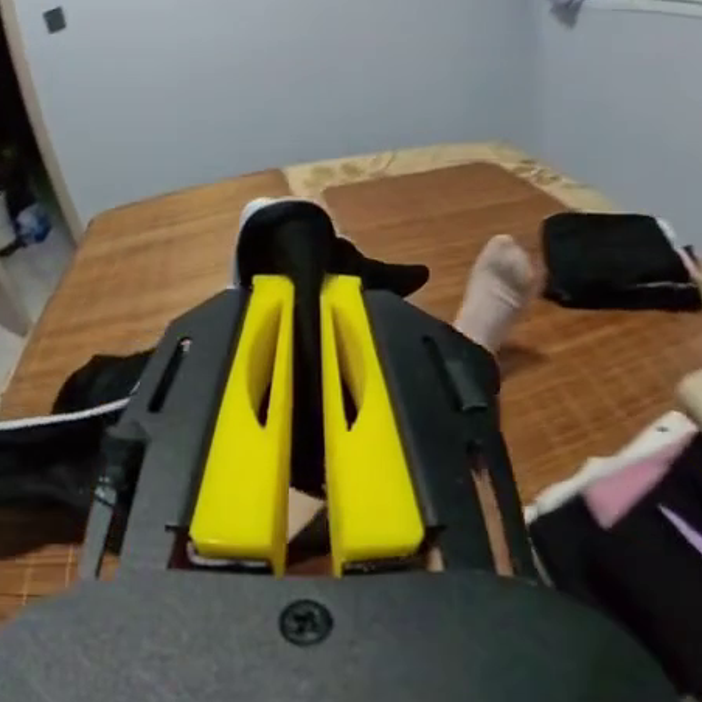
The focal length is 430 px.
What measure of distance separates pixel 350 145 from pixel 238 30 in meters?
0.975

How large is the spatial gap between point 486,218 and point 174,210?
120.7cm

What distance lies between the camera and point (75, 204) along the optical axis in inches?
92.49

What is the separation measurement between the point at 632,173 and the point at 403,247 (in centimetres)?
184.5

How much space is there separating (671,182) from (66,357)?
2696 millimetres

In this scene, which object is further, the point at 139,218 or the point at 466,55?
the point at 466,55

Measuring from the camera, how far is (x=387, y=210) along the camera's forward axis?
1380mm

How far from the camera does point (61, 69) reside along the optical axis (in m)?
1.818

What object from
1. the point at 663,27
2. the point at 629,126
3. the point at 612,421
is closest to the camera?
the point at 612,421

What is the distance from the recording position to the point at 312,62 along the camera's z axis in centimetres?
213.5

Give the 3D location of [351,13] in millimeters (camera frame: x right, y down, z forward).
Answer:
(37, -1896, 1985)

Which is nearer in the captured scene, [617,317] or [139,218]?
[617,317]

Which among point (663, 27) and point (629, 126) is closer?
point (663, 27)

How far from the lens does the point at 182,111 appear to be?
2.162 m

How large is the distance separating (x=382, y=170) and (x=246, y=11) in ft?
4.358

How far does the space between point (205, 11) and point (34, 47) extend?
1.075m

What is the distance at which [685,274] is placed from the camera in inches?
33.54

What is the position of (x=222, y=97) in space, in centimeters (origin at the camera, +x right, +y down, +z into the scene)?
(-73.6, -146.3, 216.4)

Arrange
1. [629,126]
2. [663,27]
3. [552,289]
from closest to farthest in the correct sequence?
[552,289]
[663,27]
[629,126]

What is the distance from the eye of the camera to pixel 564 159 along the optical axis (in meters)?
2.546

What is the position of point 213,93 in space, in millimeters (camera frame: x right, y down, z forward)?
(-787, -1474, 2138)

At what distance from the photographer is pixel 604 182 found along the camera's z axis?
7.461ft

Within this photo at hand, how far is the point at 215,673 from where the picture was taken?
0.146 feet
